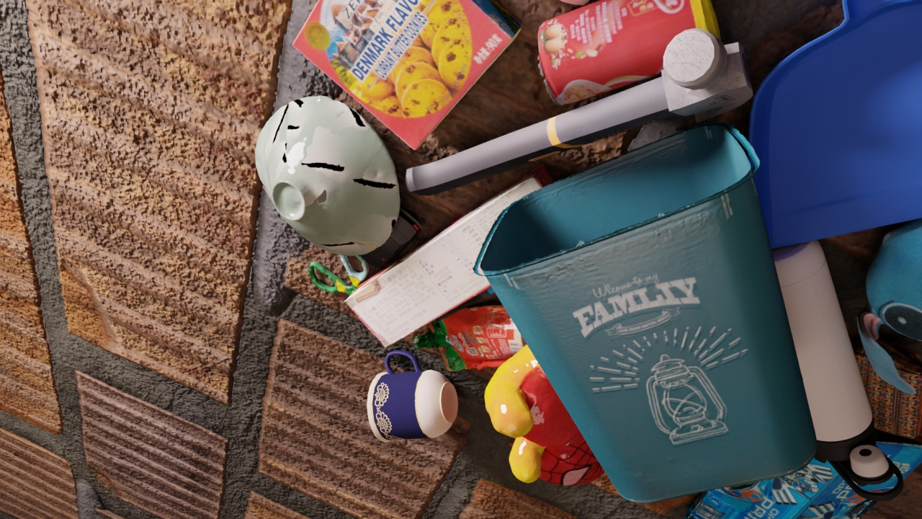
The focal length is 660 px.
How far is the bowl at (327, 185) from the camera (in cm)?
65.2
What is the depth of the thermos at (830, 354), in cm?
58.0
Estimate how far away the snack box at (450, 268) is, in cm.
68.4
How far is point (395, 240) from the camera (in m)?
0.686
